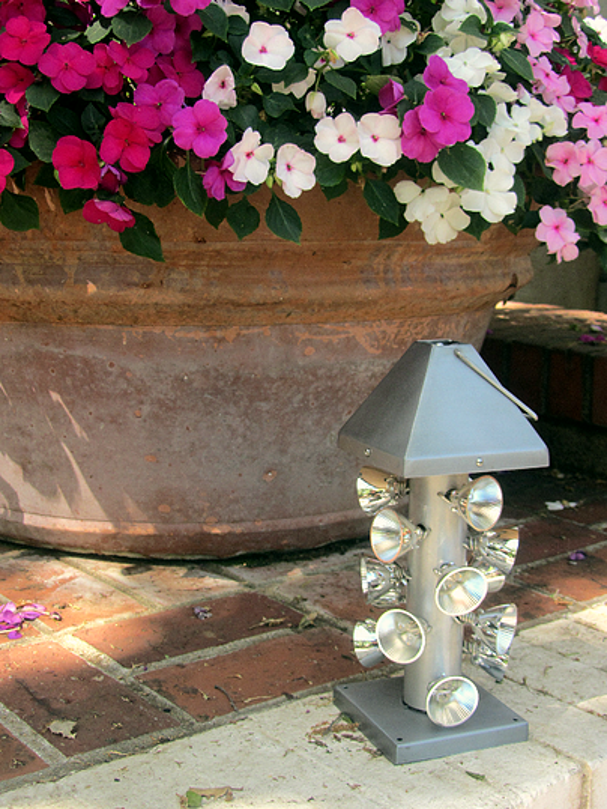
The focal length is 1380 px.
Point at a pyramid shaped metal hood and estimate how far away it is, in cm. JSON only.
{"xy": [442, 418], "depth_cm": 108.5}
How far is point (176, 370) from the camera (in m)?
1.451
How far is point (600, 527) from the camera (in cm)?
167.4
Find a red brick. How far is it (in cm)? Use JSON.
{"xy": [188, 629], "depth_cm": 133.7}
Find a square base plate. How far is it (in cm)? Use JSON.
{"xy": [416, 725], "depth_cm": 111.7}
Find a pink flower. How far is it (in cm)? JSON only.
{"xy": [446, 115], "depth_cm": 118.7}
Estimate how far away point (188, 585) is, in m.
1.455
